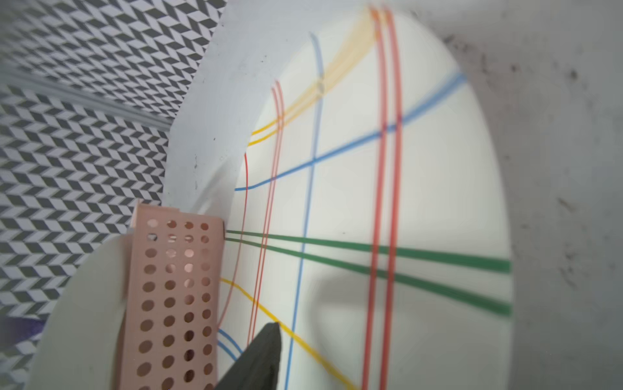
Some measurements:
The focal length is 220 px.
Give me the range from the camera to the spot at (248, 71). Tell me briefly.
Its depth is about 27.1 centimeters.
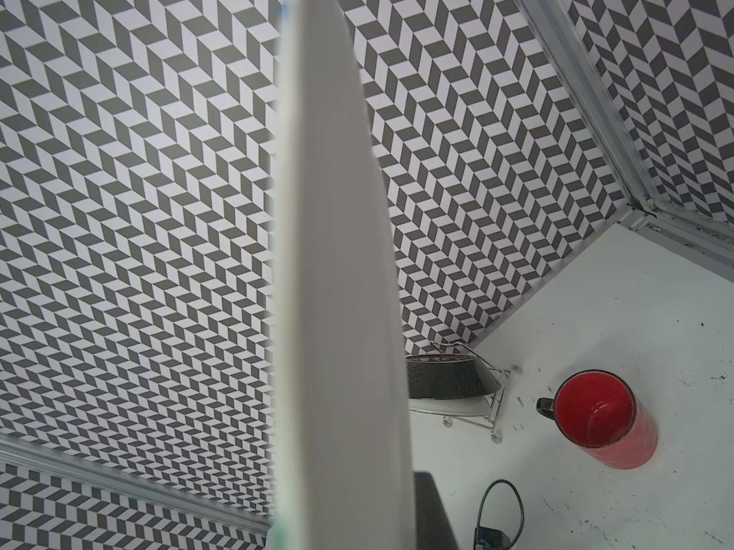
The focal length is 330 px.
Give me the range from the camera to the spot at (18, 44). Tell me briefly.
Its depth is about 38.9 centimeters.
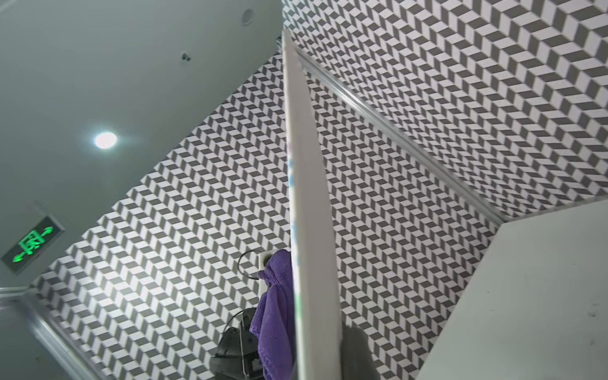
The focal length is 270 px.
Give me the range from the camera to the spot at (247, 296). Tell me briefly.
Its depth is about 74.2 centimeters.
